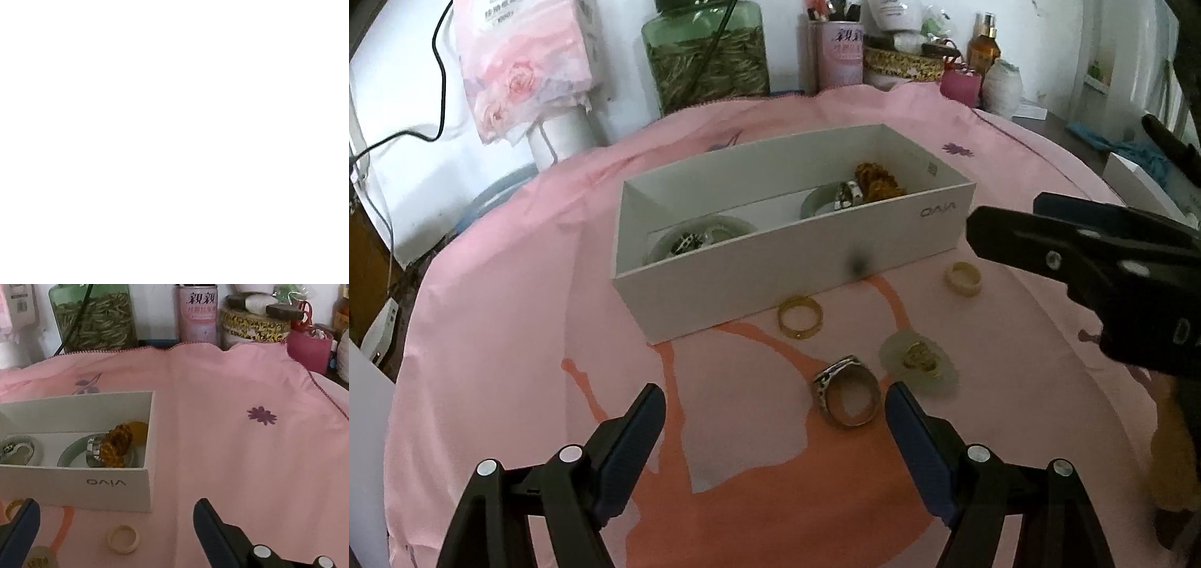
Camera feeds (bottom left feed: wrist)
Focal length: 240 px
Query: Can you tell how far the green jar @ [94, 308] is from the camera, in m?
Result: around 0.283 metres
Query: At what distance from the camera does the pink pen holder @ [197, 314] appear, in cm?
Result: around 31.9 centimetres
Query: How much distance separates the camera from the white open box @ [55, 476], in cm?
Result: around 14.6 centimetres
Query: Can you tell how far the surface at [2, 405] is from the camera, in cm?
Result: around 21.7 centimetres
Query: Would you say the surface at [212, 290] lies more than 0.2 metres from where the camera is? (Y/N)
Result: Y
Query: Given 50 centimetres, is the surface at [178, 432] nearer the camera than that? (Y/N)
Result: Y
